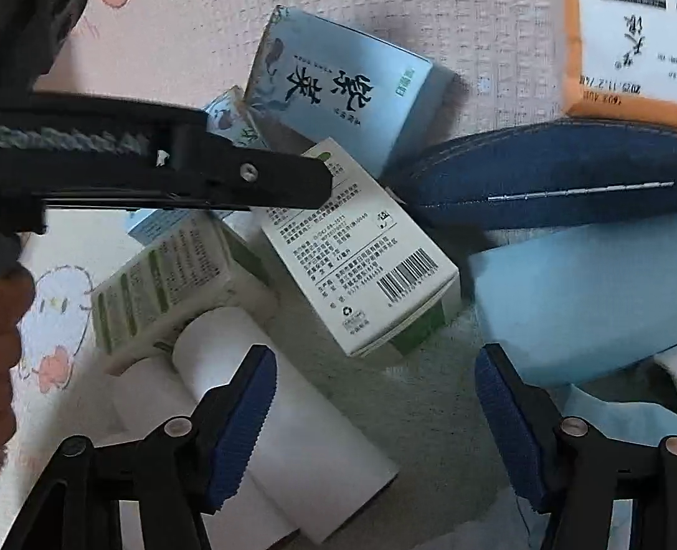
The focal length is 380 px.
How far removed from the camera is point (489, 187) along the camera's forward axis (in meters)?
0.141

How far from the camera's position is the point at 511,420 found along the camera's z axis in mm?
80

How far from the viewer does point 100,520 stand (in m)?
0.054

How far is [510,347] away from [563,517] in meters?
0.086

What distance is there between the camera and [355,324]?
0.410 ft

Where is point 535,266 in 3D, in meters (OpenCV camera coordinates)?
(0.077, -0.002, 0.136)

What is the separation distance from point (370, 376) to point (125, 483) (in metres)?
0.119

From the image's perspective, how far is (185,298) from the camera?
5.87 inches

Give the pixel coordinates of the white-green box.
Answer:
(364, 265)

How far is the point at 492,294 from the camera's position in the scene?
0.453 feet

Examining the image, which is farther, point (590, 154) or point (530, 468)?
point (590, 154)

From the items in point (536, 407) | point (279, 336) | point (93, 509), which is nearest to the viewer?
point (93, 509)

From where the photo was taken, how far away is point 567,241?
0.443ft

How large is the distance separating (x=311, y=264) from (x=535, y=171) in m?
0.093

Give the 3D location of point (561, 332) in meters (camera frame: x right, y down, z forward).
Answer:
(0.081, 0.023, 0.123)

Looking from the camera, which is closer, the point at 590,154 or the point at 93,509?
the point at 93,509

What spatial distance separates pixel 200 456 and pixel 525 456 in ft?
0.225

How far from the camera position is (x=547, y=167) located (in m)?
0.129
